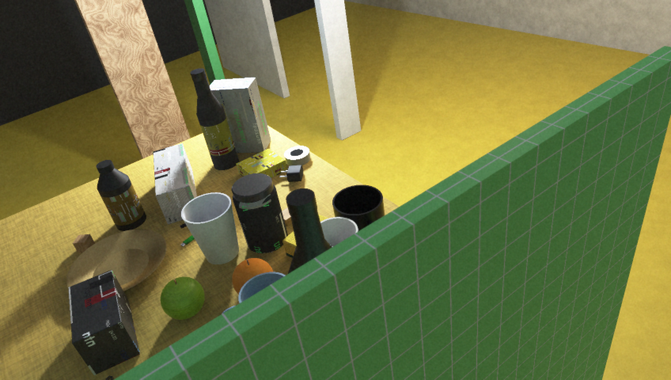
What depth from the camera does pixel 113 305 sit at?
756 millimetres

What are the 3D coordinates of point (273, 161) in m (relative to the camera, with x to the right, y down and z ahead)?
(-0.137, -0.062, 1.124)

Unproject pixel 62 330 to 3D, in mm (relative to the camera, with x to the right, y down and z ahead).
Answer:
(-447, 230, 833)

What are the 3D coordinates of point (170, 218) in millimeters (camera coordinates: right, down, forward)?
(-334, 58, 1028)

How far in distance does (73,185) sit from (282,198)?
6.565 feet

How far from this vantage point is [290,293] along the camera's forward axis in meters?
0.285

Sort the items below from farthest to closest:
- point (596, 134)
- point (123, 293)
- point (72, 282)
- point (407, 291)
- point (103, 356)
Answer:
point (72, 282) → point (123, 293) → point (103, 356) → point (596, 134) → point (407, 291)

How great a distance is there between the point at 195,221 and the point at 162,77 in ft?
5.267

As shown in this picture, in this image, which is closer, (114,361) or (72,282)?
(114,361)

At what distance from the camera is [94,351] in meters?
0.728

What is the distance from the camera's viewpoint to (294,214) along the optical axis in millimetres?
515

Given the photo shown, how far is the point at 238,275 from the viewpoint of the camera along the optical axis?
79.7 cm

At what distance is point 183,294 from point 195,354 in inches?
21.66

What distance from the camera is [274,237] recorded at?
896 millimetres

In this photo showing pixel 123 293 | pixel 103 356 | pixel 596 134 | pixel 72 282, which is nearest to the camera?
pixel 596 134

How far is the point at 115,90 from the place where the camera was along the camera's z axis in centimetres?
221.5

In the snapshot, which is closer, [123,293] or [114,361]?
[114,361]

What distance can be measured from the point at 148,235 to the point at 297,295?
78.1 cm

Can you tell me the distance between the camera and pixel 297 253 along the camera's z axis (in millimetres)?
552

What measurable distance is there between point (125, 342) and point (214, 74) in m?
1.476

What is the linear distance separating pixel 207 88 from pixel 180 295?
489mm

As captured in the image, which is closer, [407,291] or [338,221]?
[407,291]

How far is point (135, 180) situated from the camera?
1.200 meters
